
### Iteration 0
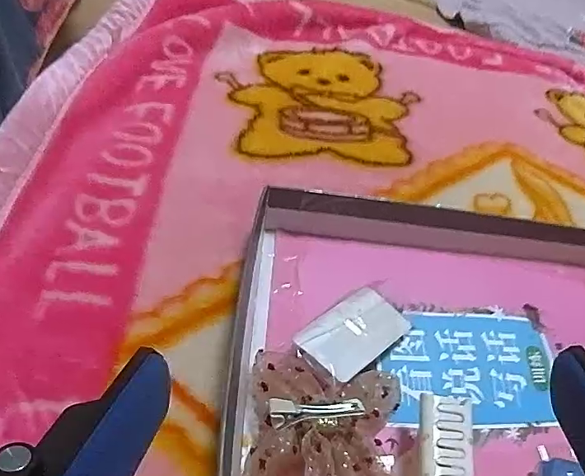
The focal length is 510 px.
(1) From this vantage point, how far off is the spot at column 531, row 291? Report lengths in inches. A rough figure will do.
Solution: 14

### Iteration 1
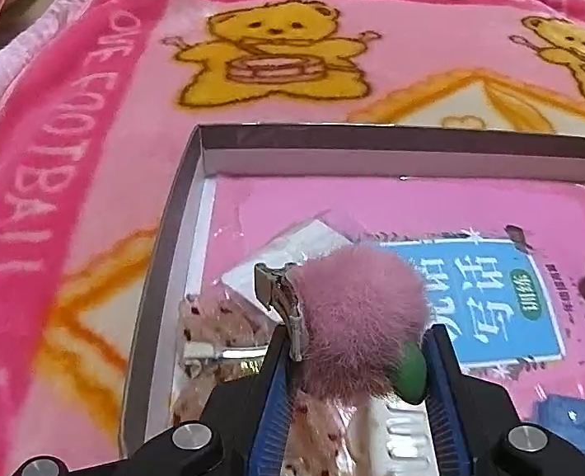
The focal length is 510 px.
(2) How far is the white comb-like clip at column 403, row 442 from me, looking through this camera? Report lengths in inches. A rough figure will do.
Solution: 7
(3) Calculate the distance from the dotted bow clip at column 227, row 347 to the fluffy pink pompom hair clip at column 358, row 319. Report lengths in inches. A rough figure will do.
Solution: 5
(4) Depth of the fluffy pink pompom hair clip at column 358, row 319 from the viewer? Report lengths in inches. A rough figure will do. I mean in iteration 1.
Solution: 4

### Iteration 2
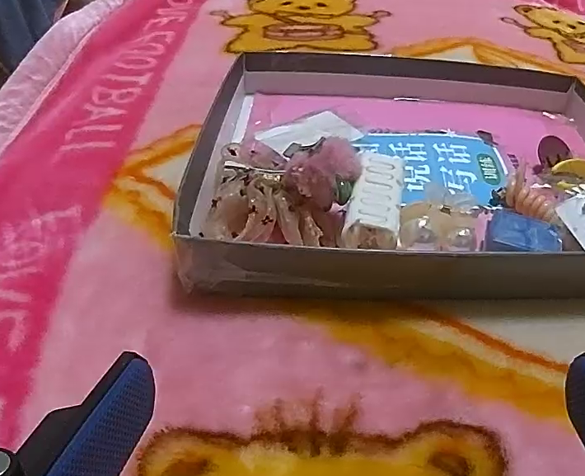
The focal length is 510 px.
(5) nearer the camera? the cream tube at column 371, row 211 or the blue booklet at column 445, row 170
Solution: cream tube
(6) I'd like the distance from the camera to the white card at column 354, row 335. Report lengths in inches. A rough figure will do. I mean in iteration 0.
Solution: 11
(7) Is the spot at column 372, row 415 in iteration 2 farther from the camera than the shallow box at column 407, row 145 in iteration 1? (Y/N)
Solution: N.
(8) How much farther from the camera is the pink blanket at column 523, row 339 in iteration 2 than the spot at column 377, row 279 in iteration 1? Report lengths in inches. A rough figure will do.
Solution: 5
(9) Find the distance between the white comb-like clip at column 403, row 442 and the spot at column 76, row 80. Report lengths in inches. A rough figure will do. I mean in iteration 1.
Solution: 16
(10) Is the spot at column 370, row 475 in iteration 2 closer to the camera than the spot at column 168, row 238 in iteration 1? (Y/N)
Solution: Y.
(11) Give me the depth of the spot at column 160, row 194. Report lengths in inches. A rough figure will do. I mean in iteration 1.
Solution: 13
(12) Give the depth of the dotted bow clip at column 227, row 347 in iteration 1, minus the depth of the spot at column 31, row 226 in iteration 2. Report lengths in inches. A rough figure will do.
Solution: -4
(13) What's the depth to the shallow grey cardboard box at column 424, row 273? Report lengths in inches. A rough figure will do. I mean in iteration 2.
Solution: 9
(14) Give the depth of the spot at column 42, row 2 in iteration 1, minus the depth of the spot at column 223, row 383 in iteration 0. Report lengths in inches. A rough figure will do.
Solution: 12
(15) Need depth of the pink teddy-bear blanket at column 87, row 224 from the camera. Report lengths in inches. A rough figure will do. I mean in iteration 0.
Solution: 14
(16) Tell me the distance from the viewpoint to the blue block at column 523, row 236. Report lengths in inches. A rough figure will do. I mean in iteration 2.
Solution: 10
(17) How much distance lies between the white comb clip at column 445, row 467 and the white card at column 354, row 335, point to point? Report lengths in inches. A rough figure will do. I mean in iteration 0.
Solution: 4
